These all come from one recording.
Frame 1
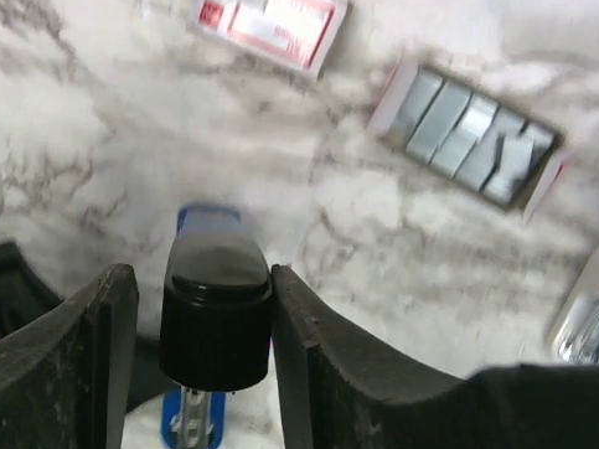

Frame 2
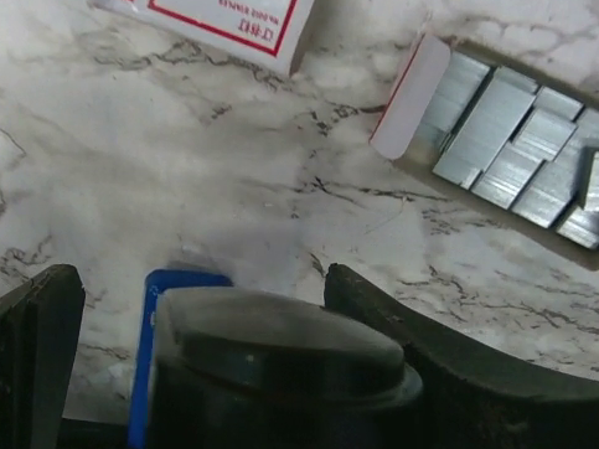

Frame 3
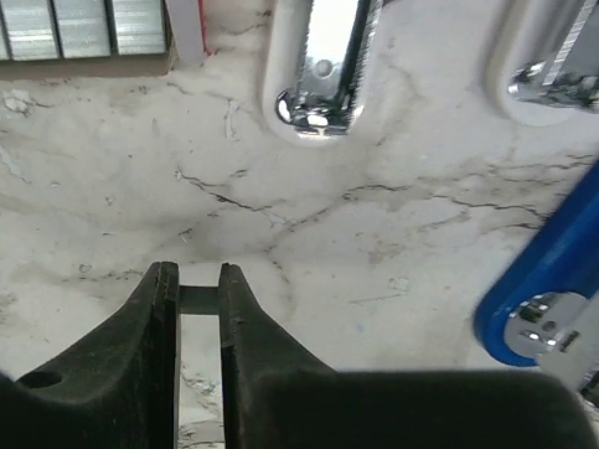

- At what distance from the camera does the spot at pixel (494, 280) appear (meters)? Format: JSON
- {"estimate_m": 0.189}
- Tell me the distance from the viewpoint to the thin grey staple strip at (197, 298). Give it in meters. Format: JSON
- {"estimate_m": 0.157}
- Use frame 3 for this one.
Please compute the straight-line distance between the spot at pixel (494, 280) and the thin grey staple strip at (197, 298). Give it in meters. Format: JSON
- {"estimate_m": 0.098}
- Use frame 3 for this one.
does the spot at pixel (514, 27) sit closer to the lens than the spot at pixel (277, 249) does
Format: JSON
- {"estimate": true}
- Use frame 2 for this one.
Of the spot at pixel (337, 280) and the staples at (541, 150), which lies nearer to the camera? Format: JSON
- {"estimate": "spot at pixel (337, 280)"}
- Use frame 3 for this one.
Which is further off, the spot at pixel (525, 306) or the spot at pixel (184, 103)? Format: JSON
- {"estimate": "spot at pixel (525, 306)"}
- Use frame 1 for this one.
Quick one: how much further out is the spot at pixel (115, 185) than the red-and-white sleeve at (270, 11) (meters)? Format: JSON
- {"estimate_m": 0.049}
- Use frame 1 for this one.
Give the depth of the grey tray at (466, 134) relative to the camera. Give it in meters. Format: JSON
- {"estimate_m": 0.251}
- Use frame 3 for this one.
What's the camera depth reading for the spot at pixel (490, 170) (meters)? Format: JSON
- {"estimate_m": 0.167}
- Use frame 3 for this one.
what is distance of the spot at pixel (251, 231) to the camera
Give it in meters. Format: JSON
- {"estimate_m": 0.167}
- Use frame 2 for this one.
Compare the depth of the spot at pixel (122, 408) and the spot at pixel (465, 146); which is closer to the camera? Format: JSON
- {"estimate": "spot at pixel (465, 146)"}
